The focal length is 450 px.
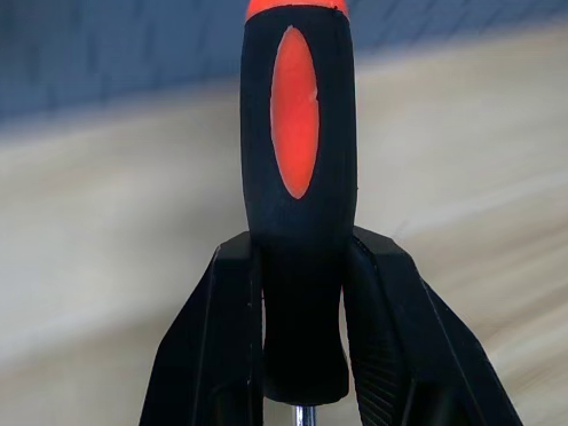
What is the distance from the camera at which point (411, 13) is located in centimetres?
23.4

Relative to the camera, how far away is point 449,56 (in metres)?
0.268

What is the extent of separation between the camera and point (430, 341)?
66 millimetres

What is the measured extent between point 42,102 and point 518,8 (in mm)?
259

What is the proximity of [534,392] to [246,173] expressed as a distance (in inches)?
6.43

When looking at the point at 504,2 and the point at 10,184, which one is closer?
the point at 10,184

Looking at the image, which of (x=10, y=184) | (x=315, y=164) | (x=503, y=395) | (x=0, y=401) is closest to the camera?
(x=503, y=395)

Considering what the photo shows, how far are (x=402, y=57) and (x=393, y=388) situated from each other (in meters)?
0.233

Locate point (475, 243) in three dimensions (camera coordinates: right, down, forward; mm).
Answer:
(88, 14, 213)

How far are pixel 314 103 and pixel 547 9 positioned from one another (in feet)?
0.828

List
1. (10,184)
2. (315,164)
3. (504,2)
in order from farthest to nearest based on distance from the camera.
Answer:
(504,2) → (10,184) → (315,164)

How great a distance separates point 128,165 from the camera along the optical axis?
20.6 centimetres

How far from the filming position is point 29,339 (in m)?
0.166

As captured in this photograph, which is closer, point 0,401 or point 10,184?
point 0,401

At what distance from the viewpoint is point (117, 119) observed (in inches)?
8.48

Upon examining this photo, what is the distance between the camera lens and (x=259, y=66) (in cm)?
8.8

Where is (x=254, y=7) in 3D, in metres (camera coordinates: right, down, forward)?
(-0.006, -0.042, 0.092)

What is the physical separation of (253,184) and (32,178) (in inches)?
5.96

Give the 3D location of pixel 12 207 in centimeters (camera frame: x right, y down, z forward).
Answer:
(-11.8, -0.2, 18.9)

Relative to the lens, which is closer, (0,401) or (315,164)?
(315,164)

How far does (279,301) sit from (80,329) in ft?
0.383

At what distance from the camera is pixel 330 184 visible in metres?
0.085

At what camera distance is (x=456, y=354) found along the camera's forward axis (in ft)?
0.215
